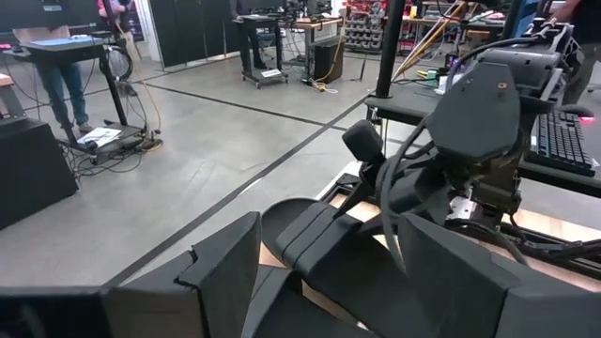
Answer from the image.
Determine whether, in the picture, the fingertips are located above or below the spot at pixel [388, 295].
above

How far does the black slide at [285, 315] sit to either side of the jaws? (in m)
0.031 left

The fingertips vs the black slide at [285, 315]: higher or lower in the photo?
higher

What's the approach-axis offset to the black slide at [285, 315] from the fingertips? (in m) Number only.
0.160

